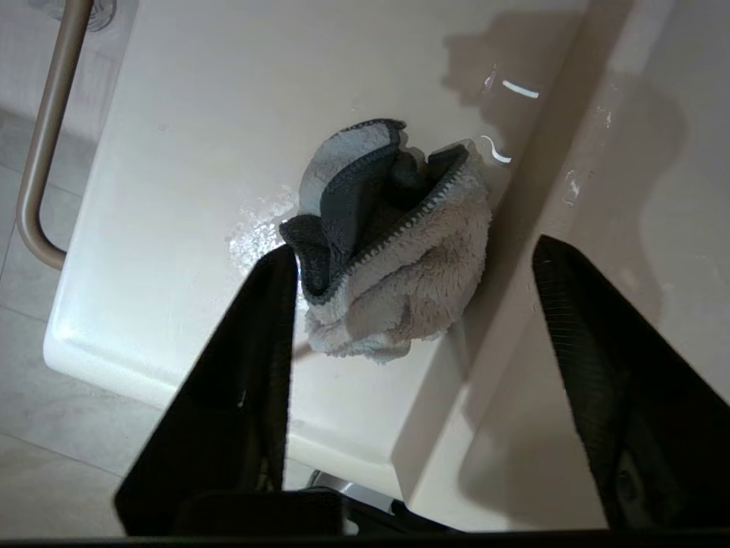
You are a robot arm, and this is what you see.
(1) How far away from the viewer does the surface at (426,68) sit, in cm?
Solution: Close to 26.6 centimeters.
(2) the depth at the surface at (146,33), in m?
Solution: It's roughly 0.267 meters from the lens.
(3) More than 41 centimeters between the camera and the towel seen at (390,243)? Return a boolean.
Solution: false
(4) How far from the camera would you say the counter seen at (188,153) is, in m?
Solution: Roughly 0.276 meters from the viewpoint.
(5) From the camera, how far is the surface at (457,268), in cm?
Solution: 20.7 centimeters.
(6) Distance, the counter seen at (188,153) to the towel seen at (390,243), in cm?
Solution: Looks like 14.2 centimeters.
